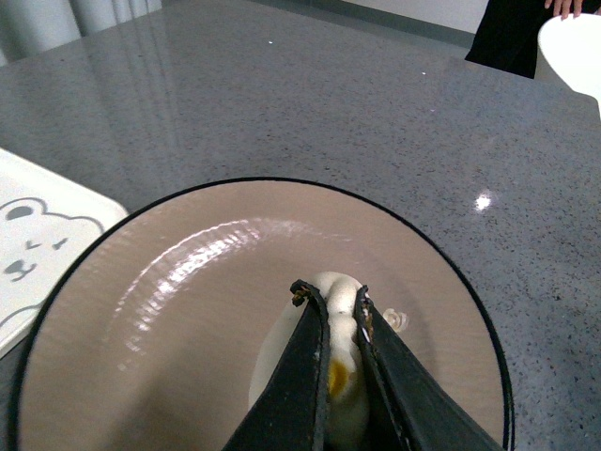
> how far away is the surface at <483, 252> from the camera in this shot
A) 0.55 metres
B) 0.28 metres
B)
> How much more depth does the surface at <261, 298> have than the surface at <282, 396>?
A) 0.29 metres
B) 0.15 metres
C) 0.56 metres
B)
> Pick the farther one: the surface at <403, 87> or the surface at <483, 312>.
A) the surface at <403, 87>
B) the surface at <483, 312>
A)
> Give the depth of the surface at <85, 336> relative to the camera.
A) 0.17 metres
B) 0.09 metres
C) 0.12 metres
A)
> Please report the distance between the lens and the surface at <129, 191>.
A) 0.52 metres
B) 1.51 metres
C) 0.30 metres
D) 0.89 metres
C)
